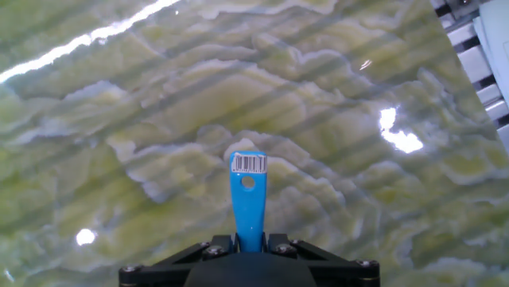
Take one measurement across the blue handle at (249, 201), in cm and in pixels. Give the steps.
Physical size ≈ 1.4 cm
Edge pixels: (232, 201), (265, 201)
Apparent size = 265 - 232 = 33 px
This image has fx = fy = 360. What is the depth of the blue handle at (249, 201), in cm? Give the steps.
Depth = focal length × physical size / apparent size = 360 × 1.4 / 33 = 15.3 cm
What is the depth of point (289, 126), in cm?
34.6
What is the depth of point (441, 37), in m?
0.34
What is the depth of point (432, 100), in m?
0.34
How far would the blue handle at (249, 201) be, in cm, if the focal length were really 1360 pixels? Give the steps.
Depth = focal length × physical size / apparent size = 1360 × 1.4 / 33 = 57.7 cm
